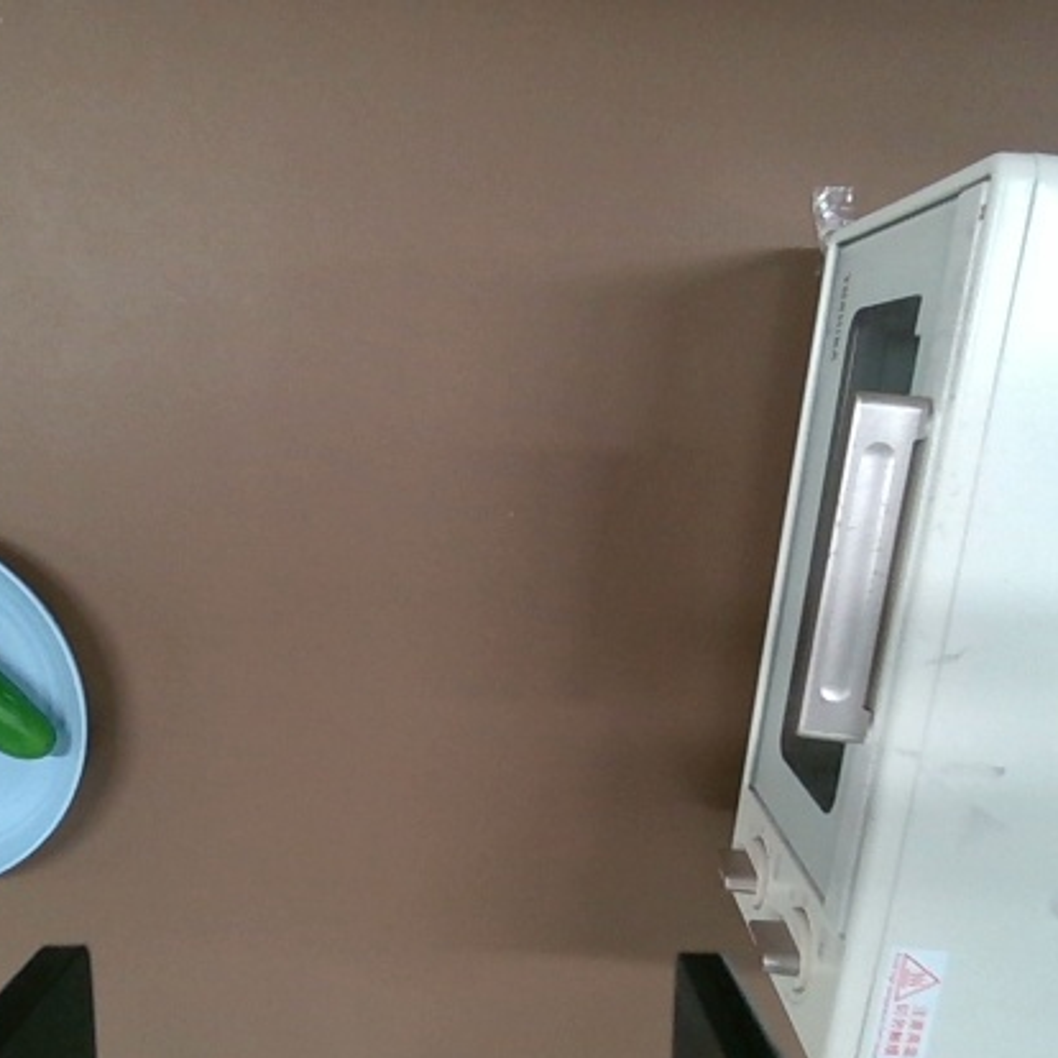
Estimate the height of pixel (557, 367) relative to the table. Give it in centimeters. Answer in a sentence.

Relative to the table, the height of pixel (557, 367) is 0.0 cm.

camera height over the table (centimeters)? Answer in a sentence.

The lens's height over the table is 55.9 cm.

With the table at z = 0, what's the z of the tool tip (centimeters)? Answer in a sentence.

To bring its tips level with the table, the hand must descend 42.0 cm.

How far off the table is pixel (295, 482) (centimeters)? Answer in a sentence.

Pixel (295, 482) is 0.0 cm above the table.

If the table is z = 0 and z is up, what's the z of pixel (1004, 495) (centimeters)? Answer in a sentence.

Pixel (1004, 495) is 21.0 cm above the table.

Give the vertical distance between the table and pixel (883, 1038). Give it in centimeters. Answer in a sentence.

Pixel (883, 1038) is 20.9 cm above the table.

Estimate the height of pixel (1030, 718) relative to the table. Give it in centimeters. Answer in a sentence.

Relative to the table, the height of pixel (1030, 718) is 21.0 cm.

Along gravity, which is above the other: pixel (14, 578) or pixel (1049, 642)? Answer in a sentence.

The one that's higher is pixel (1049, 642).

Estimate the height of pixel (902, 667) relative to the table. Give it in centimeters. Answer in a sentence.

Relative to the table, the height of pixel (902, 667) is 20.5 cm.

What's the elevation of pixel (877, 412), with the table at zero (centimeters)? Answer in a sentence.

Measured up from the table, pixel (877, 412) is at 19.1 cm.

